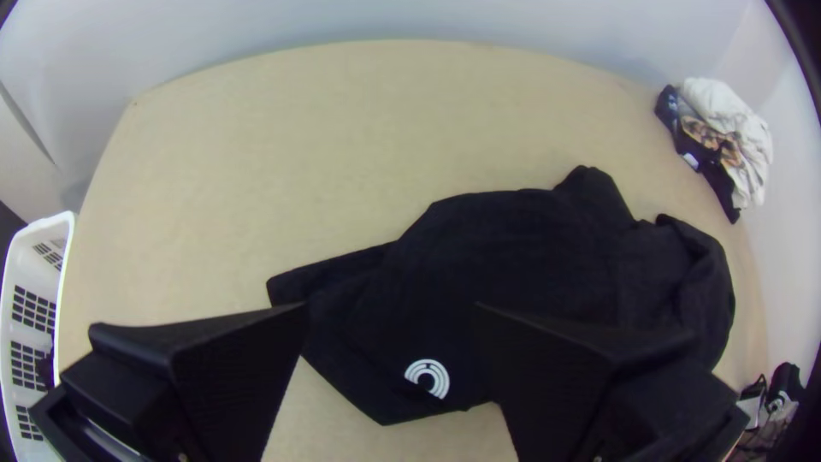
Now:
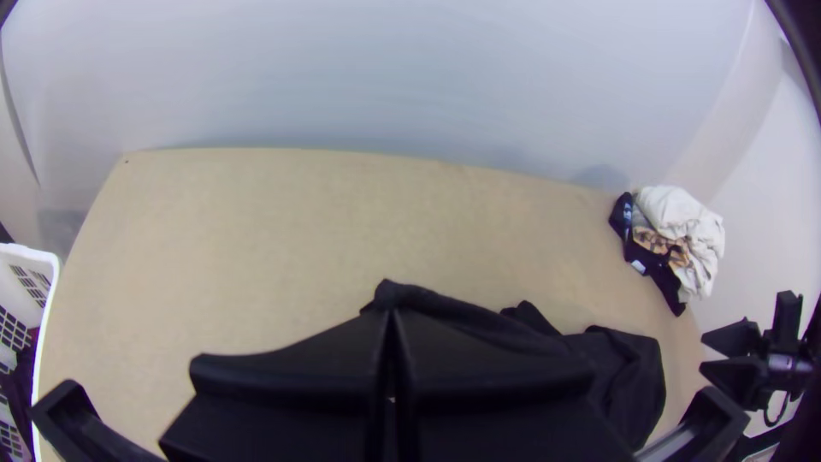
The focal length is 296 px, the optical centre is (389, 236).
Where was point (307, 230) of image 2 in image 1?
[327, 120]
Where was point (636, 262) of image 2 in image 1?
[688, 155]
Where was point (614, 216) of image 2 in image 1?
[659, 106]
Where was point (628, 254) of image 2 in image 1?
[678, 146]
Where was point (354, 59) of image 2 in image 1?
out of view
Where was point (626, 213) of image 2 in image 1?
[671, 104]
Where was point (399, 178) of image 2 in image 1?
[424, 64]
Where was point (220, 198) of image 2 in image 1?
[231, 112]
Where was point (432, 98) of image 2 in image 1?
out of view
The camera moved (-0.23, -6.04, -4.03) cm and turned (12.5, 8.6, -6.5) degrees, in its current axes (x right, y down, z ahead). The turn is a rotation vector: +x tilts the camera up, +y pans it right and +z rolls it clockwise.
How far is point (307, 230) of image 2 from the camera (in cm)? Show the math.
In image 1: (327, 120)
Lens distortion: too large to triangulate
Estimated depth ≈ 34.2 cm
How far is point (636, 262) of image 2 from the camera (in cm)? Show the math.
In image 1: (688, 155)
Lens distortion: too large to triangulate
Estimated depth ≈ 43.3 cm
